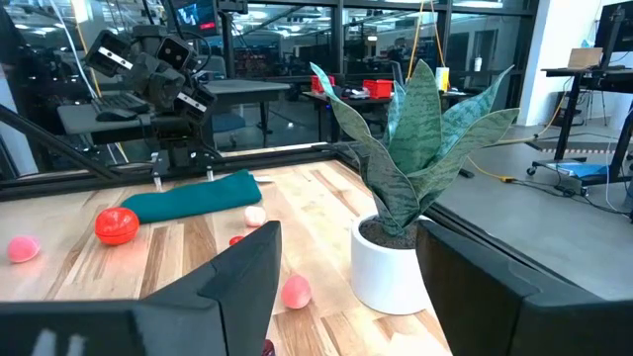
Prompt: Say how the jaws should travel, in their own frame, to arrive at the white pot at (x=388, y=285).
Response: right by 5.3 centimetres; down by 15.2 centimetres; forward by 16.2 centimetres

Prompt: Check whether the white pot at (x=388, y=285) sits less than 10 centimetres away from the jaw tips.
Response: no

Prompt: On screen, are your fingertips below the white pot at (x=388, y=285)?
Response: no

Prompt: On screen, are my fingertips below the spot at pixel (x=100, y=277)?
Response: no

